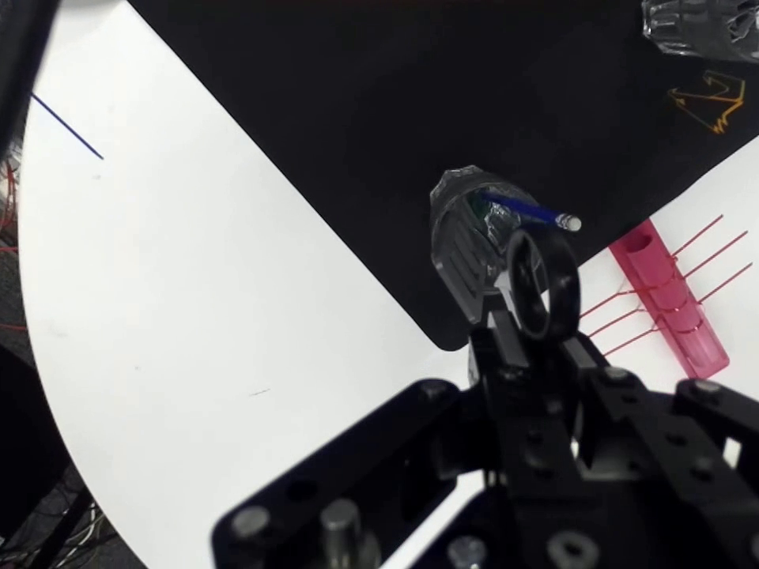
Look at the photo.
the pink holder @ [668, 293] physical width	4.4 centimetres
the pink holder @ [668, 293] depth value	52.8 centimetres
